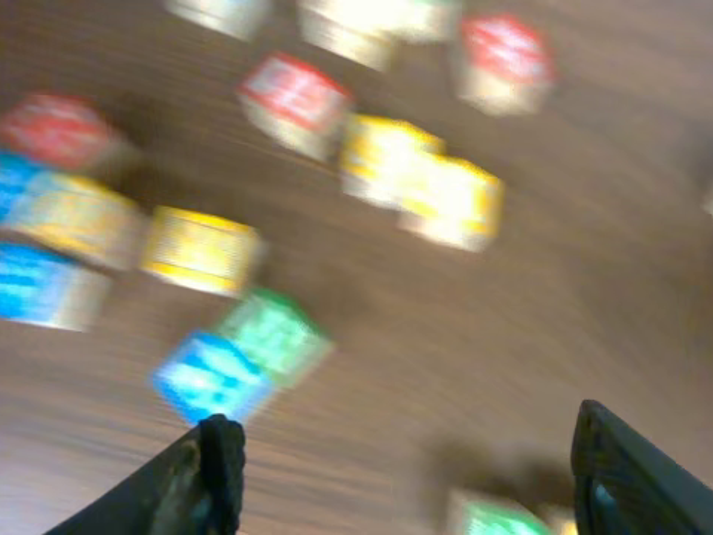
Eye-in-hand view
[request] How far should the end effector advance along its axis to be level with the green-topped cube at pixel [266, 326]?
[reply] ~4.2 inches.
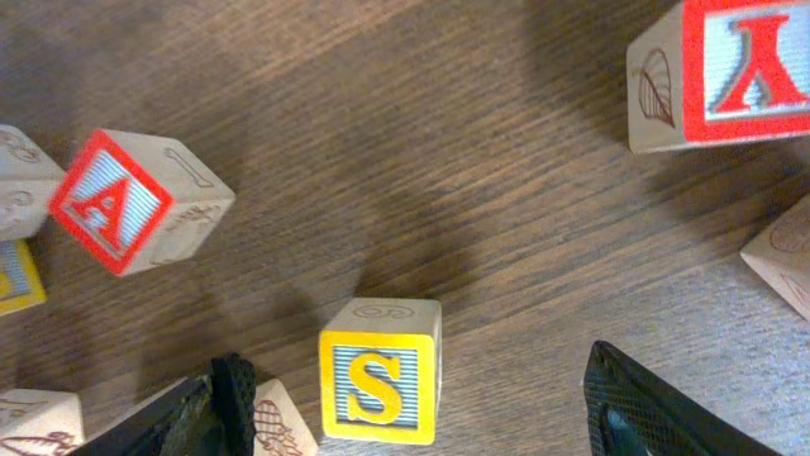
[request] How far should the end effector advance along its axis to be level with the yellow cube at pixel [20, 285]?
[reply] ~2.2 inches.
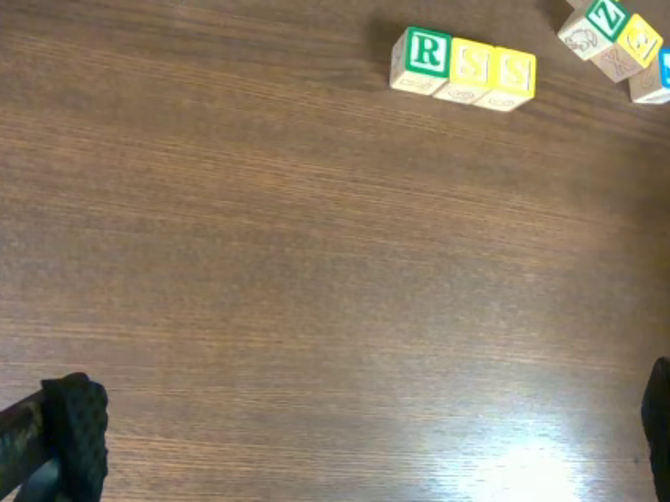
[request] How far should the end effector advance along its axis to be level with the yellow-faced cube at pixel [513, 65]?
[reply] ~10.9 inches.
